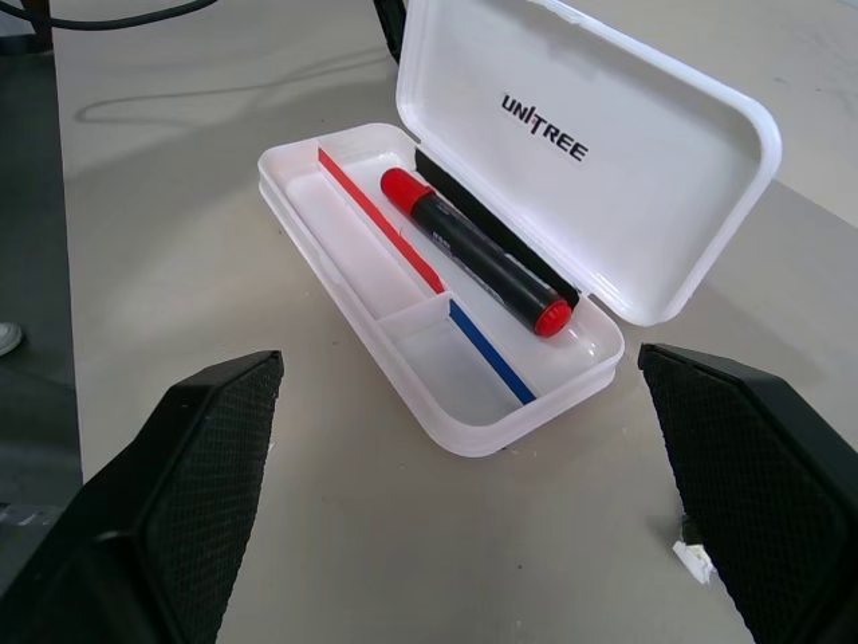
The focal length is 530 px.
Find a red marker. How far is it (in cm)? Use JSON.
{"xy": [534, 302], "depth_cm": 23.8}
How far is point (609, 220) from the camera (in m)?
0.215
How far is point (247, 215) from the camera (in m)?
0.289
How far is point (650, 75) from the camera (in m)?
0.174
